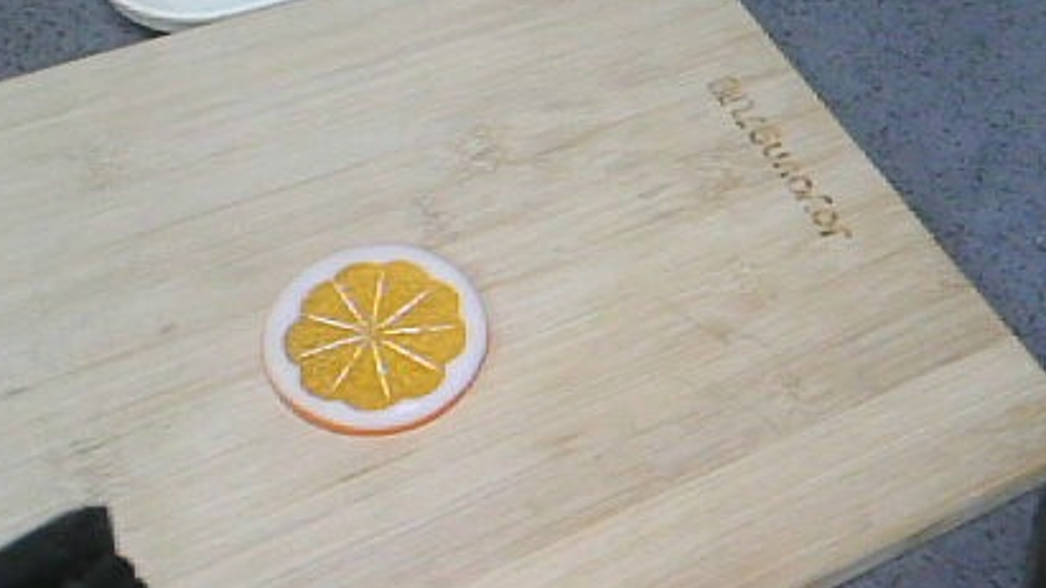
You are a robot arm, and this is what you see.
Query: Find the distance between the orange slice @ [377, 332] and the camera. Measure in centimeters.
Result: Approx. 32.4 centimeters.
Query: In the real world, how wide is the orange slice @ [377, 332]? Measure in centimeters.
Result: Approx. 5.6 centimeters.
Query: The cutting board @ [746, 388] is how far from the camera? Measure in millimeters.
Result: Approx. 327 millimeters.
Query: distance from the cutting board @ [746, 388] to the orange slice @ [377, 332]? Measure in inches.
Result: Approx. 3.8 inches.
